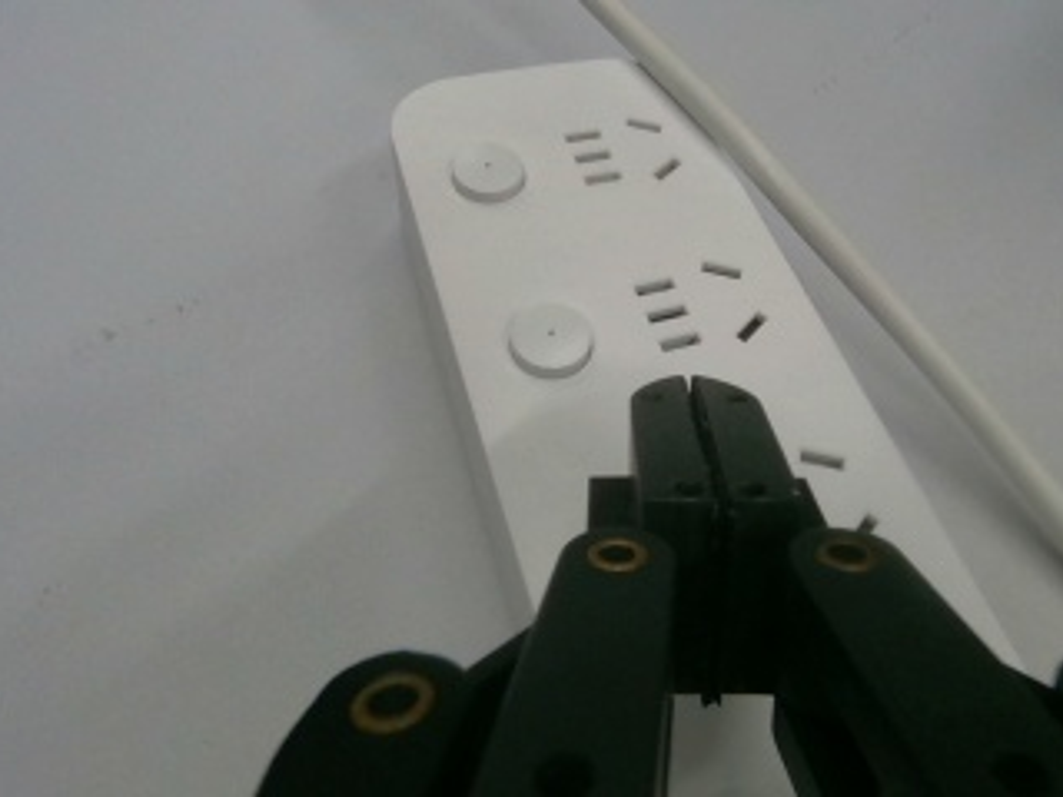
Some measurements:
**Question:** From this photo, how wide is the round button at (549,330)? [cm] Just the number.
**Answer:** 1.4

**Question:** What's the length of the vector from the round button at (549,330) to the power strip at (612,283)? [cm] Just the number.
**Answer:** 1.7

